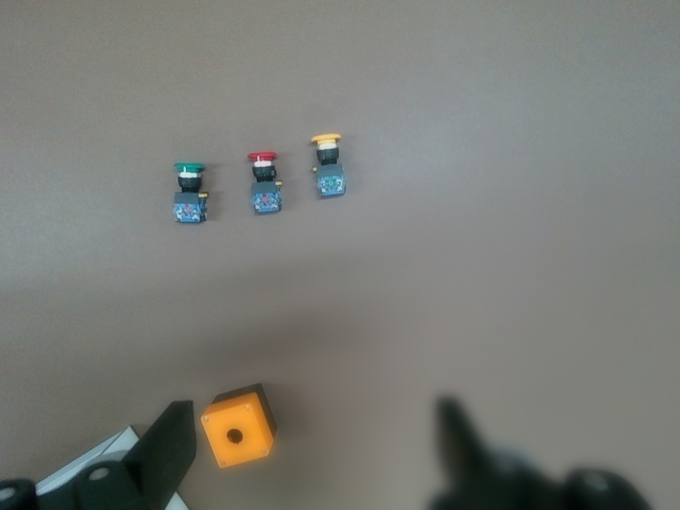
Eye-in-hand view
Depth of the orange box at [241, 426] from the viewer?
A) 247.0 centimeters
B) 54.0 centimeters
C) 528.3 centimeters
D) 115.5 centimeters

B

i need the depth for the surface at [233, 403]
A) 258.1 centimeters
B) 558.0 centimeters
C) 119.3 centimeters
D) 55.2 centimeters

D

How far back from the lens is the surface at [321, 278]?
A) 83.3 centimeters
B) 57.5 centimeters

B

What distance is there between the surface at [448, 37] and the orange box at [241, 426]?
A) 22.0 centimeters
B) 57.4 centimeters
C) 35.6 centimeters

B

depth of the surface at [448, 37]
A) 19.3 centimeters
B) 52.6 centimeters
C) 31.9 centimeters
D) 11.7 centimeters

B

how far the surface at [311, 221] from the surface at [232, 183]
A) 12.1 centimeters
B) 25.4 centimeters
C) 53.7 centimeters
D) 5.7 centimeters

A

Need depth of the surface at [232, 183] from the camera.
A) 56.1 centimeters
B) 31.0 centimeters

A

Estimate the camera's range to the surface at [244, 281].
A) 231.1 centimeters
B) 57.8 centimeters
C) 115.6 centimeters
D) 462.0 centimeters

B

